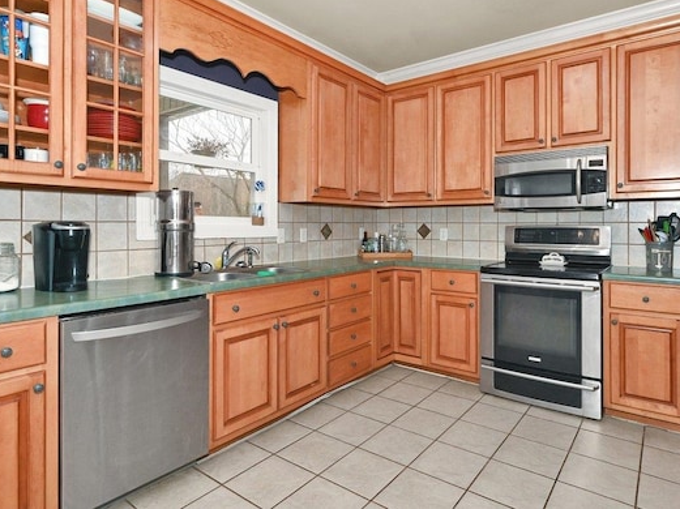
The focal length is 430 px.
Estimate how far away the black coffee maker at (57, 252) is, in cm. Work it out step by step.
Opposite edges: (61, 220), (61, 292)
Physical span ≈ 30.6 cm
Span in the image = 292 − 220 = 72 px
Depth = focal length × physical span / span in the image = 430 × 30.6 / 72 = 182.8 cm
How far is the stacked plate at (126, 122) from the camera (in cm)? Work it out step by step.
Opposite edges: (87, 120), (141, 128)
Physical span ≈ 25.6 cm
Span in the image = √((141 − 87)² + (128 − 120)²) = 55 px
Depth = focal length × physical span / span in the image = 430 × 25.6 / 55 = 200.1 cm
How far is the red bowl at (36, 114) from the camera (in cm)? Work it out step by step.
Opposite edges: (36, 98), (36, 128)
Physical span ≈ 12.3 cm
Span in the image = 128 − 98 = 30 px
Depth = focal length × physical span / span in the image = 430 × 12.3 / 30 = 176.3 cm
